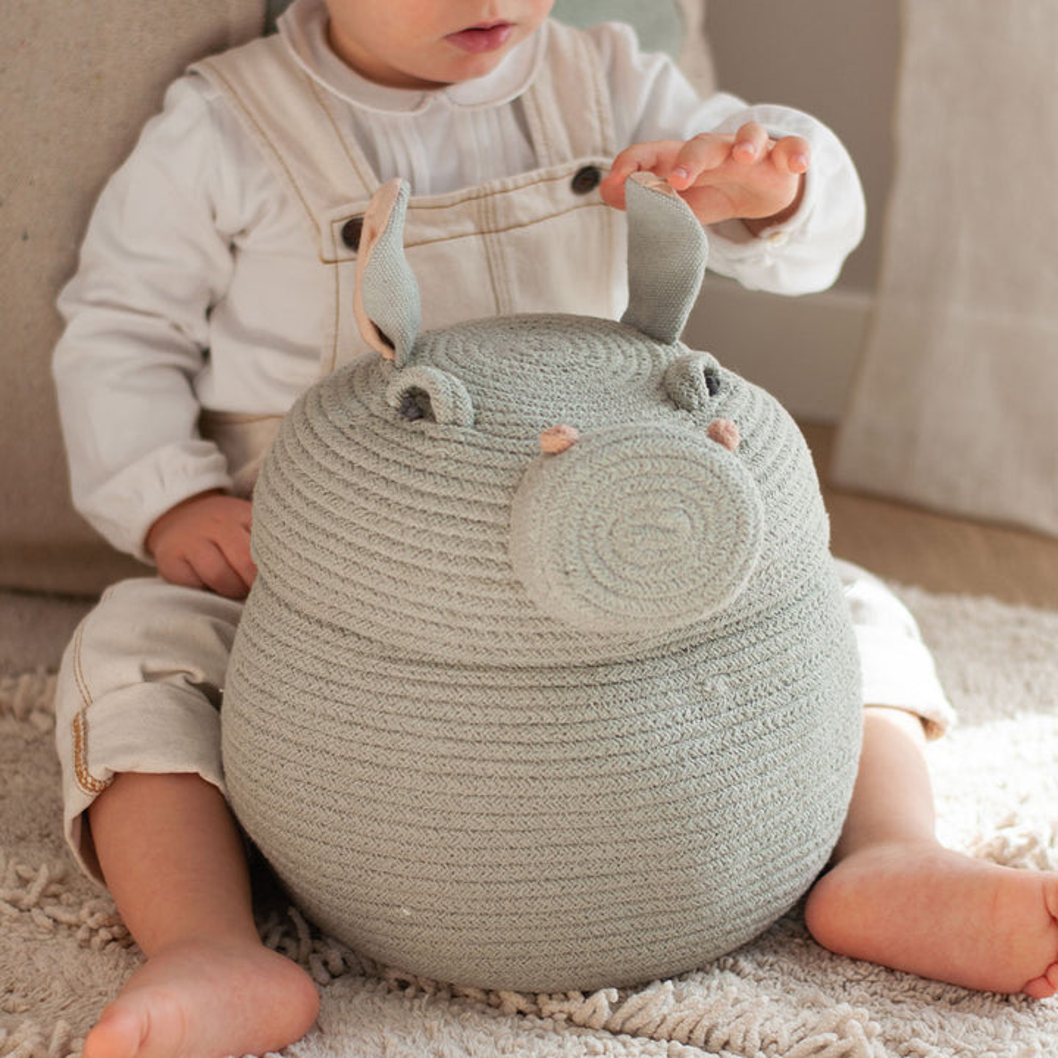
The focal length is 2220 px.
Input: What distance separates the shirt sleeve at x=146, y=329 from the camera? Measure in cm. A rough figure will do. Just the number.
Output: 121
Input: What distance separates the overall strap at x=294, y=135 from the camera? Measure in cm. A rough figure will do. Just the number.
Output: 119
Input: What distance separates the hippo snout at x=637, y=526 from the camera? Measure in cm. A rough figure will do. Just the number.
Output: 93
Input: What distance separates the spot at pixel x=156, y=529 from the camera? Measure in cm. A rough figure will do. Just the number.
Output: 121
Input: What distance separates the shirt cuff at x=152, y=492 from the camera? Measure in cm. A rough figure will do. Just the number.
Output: 119
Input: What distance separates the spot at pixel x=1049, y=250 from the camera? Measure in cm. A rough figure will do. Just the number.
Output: 156
